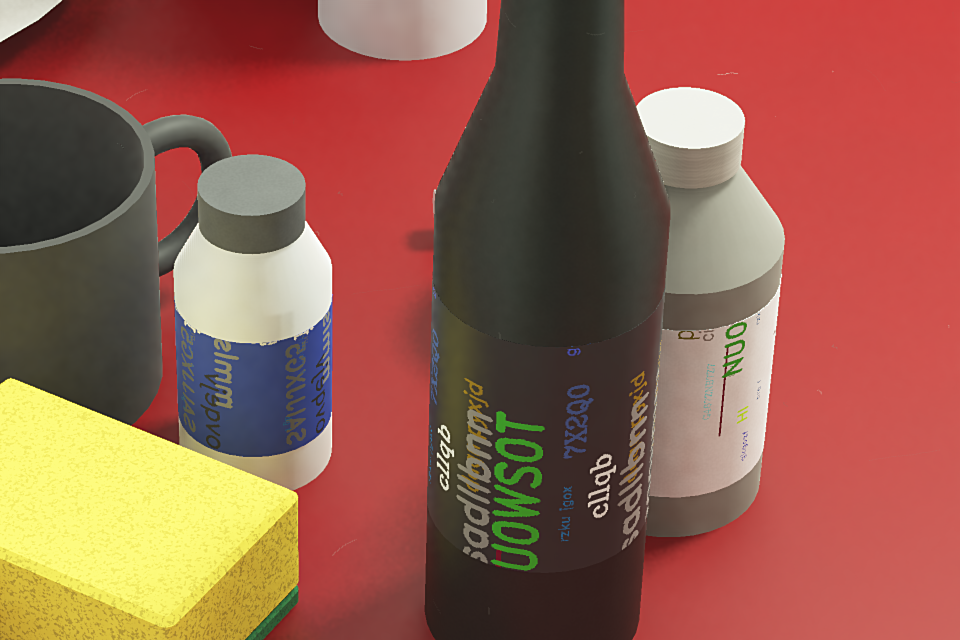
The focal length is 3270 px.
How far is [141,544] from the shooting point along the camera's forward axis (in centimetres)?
86.8

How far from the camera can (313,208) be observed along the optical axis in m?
1.064

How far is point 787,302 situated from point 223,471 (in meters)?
0.221

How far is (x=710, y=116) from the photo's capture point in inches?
34.91

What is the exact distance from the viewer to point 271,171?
91.3 centimetres

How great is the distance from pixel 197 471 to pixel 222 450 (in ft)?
0.151

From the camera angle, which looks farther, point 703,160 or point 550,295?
point 703,160

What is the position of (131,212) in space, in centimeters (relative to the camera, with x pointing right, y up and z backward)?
(-9.9, 3.1, -93.0)

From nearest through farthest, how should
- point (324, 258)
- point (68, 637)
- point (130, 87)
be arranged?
point (68, 637), point (324, 258), point (130, 87)

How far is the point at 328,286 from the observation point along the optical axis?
92.2 cm

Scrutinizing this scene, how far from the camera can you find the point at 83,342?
36.93 inches

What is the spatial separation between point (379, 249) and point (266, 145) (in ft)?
0.230

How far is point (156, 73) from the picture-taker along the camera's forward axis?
3.695 ft

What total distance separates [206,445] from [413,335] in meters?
0.097

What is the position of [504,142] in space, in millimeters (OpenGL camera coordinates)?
(6, 43, -799)

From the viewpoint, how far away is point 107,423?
2.979 feet

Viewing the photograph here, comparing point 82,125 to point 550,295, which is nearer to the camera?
point 550,295

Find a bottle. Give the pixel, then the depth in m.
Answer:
[255, 325], 0.909 m
